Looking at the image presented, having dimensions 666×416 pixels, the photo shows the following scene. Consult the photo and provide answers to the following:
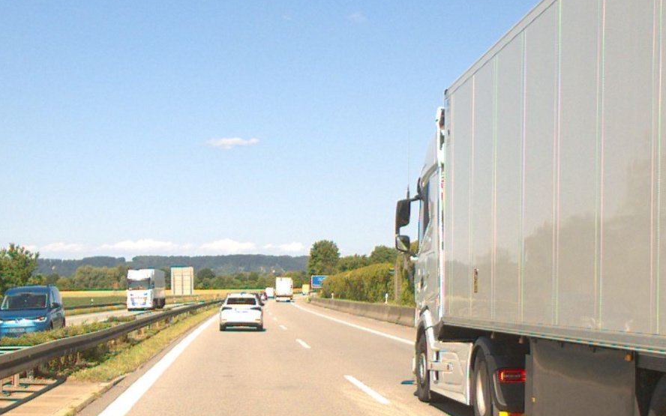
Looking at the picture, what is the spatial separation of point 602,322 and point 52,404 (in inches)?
319

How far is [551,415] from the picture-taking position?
11832mm

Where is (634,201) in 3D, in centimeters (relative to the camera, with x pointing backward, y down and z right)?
(-846, -4, 207)

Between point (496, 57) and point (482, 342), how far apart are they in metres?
3.08

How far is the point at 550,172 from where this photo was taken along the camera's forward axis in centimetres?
1073

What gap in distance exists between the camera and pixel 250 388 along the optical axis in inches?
734

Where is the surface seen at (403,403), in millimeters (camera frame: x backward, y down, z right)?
(-16523, 2552, 958)

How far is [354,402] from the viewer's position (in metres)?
16.6

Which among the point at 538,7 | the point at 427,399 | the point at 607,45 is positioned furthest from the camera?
the point at 427,399

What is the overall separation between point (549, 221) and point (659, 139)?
9.11 ft

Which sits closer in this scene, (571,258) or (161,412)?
(571,258)

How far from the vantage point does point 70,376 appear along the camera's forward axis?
19201 mm

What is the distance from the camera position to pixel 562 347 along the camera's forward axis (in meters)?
12.1

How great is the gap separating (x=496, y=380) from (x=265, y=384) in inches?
299

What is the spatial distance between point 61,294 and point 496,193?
30.1 metres

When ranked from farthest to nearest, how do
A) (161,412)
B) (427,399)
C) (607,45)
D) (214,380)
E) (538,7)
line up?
1. (214,380)
2. (427,399)
3. (161,412)
4. (538,7)
5. (607,45)

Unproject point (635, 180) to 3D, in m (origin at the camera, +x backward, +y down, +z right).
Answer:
(-8.50, -0.17, 2.08)

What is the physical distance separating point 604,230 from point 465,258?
17.3 feet

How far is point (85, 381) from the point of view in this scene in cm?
1871

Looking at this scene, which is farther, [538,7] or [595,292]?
[538,7]

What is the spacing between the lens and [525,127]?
1164 centimetres

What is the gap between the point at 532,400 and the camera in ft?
39.2

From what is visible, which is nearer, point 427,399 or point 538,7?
point 538,7
